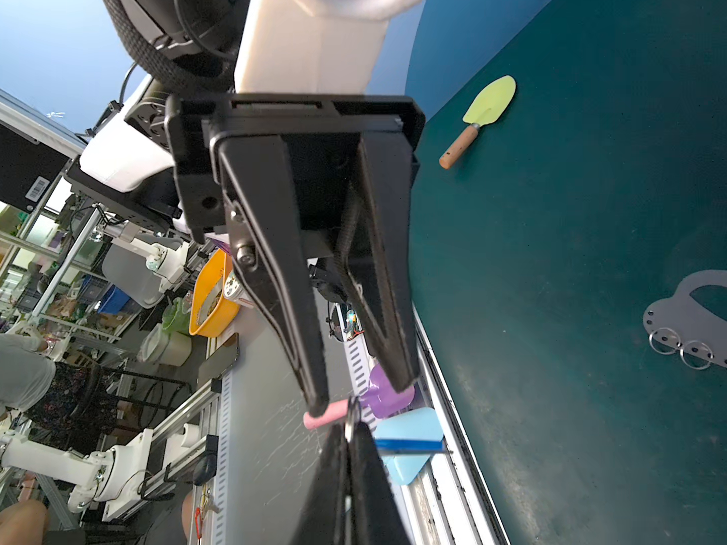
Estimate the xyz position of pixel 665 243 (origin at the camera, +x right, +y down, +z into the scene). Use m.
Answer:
(0.305, -0.030, 0.362)

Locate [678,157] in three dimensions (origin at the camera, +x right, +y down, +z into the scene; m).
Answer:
(0.342, -0.118, 0.382)

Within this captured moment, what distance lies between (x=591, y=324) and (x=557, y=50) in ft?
1.411

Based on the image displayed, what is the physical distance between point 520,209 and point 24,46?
80.6 cm

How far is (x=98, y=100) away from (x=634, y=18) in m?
0.864

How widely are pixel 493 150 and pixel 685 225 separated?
10.55 inches

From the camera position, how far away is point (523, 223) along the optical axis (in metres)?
0.472

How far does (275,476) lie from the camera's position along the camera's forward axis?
0.586 m

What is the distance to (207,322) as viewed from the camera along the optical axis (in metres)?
0.868

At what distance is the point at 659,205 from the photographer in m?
0.377

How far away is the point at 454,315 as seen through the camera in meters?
0.489

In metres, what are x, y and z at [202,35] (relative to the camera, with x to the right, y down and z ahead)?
(-0.083, -0.114, 0.161)

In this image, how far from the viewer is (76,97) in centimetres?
55.1

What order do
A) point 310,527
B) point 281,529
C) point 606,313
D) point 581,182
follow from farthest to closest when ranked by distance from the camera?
1. point 281,529
2. point 581,182
3. point 606,313
4. point 310,527

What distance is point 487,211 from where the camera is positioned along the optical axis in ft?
1.692

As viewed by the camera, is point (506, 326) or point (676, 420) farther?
point (506, 326)

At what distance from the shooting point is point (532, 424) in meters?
0.381

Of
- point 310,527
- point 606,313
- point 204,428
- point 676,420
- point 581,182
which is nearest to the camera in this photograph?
point 310,527

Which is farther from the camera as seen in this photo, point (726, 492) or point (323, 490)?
point (726, 492)

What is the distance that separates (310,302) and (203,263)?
137.5 cm

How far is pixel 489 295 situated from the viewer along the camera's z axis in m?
0.464

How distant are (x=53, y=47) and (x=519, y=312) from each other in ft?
2.622

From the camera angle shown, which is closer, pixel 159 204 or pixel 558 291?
pixel 159 204
